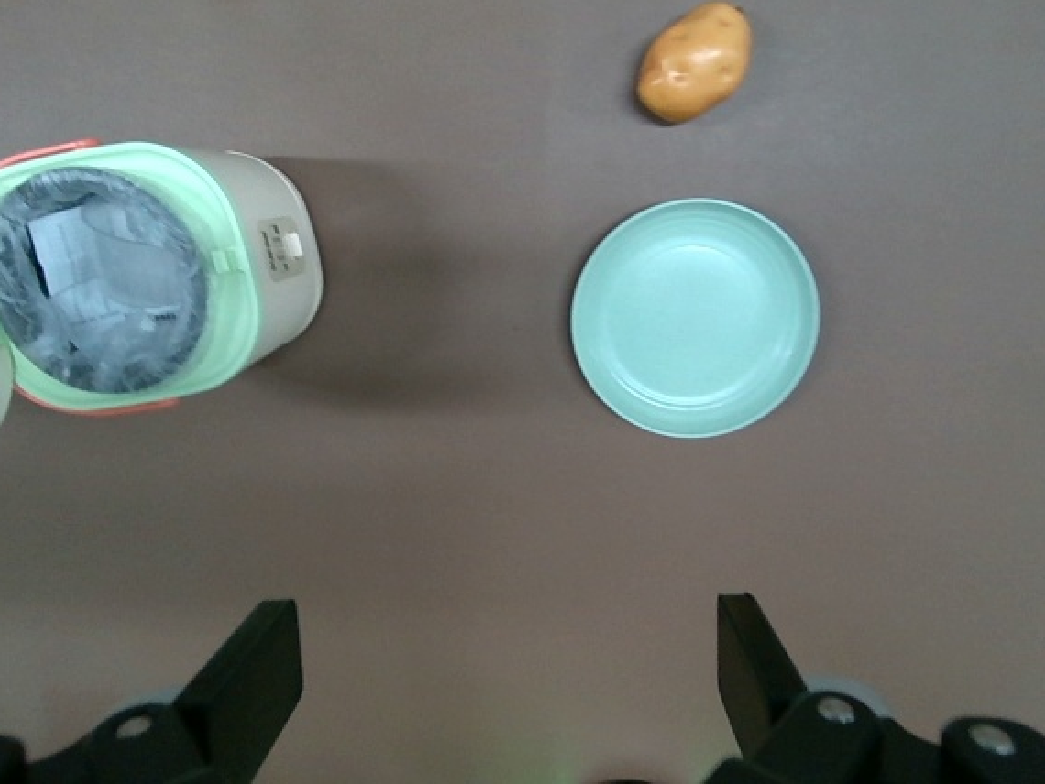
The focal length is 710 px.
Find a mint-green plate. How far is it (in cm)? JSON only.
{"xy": [695, 308], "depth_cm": 58.7}
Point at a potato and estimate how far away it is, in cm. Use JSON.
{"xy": [695, 61], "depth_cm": 49.9}
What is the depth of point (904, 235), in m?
0.573
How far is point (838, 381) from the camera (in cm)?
60.4
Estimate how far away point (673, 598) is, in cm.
65.9
